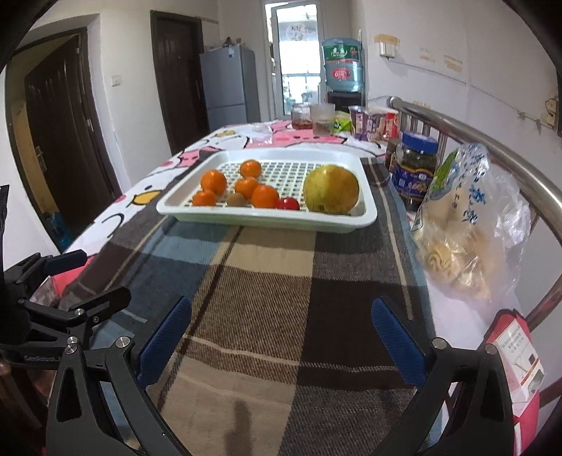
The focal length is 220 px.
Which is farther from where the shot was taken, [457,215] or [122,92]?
[122,92]

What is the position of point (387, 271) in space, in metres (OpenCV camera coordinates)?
(0.120, 0.041, 0.215)

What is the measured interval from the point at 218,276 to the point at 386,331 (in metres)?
0.181

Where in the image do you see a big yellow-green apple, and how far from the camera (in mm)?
(331, 189), 235 mm

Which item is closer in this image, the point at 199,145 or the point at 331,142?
the point at 331,142

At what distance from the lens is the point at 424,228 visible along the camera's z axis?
0.722ft

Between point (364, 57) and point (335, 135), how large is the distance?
2.858 feet

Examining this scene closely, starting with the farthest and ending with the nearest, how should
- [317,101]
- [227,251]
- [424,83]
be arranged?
[317,101], [424,83], [227,251]

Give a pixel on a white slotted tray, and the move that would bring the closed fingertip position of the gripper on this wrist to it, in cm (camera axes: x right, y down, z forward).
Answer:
[267,219], offset (-1.5, -5.3, 12.2)

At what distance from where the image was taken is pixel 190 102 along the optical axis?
76.19 inches

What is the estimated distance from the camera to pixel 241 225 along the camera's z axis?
29.3cm

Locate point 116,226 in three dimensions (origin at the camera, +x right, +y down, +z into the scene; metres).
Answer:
(-0.315, -0.014, 0.331)

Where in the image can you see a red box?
[516, 365]

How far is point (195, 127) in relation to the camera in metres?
2.139

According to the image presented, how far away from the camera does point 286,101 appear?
2711 millimetres

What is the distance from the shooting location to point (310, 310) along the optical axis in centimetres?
18.8

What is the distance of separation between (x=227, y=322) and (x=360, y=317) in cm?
12.2

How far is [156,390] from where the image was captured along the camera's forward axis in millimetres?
124

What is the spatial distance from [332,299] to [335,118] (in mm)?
646

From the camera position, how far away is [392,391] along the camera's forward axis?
0.118 meters
